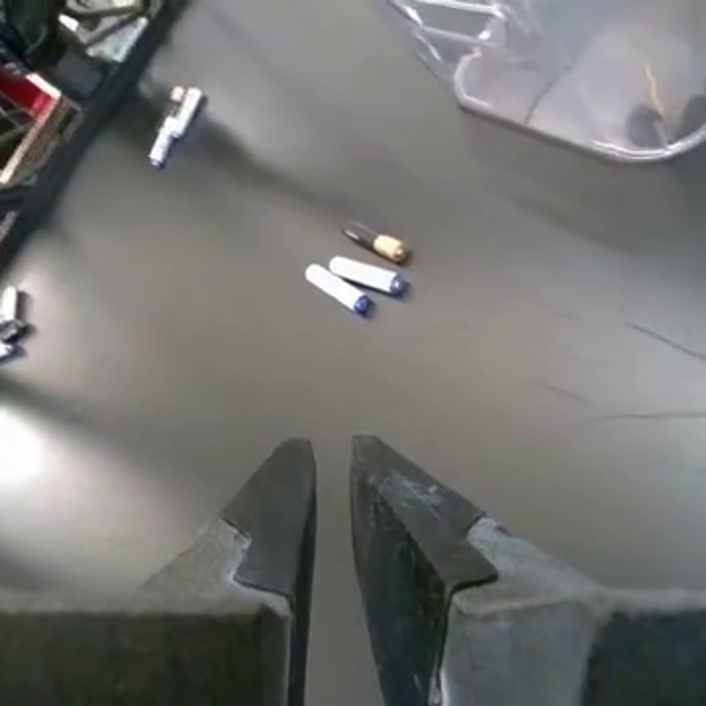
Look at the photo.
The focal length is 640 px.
Say whether the arm needs to shift left or right to align with the copper-tipped battery at column 381, row 244.
Answer: right
If we only count the gripper's forward direction, how far is the copper-tipped battery at column 381, row 244 from the fingertips in cm? Don't use digits.
Answer: twenty-four centimetres
does the white battery at column 324, row 281 fall within 17 centimetres of gripper tips
Answer: no
